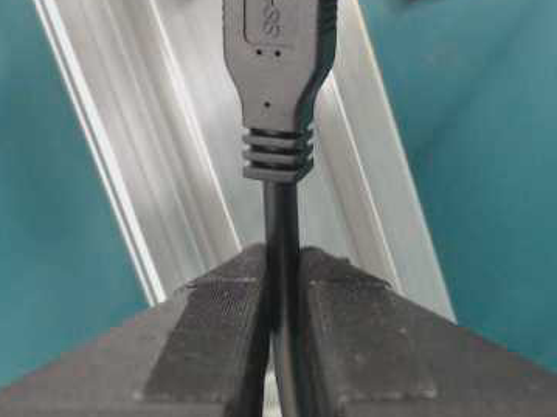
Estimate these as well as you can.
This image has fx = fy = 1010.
### What's the range from the camera to the surface at (526, 37)?
The depth is 24.5 centimeters.

### Tell me how far into the scene the surface at (498, 165) sits, measured from the camera.
Depth: 24.8 centimeters.

### Can you tell how much farther the camera is from the surface at (391, 216) than from the surface at (132, 374)?
I'd say 11.7 centimeters.

### Guess how far the surface at (185, 354) is from the lens.
That's 10.1 centimeters.

